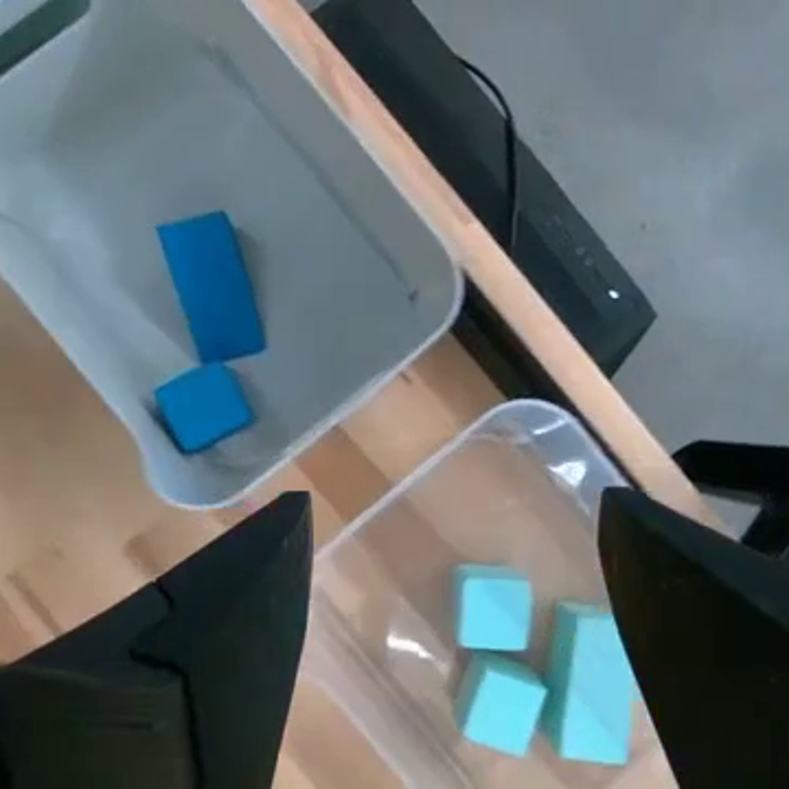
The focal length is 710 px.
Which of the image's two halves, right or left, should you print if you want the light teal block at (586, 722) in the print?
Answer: right
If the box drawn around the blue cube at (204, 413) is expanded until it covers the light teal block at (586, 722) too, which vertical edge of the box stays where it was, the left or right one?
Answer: left
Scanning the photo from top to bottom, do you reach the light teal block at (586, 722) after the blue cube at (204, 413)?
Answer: yes
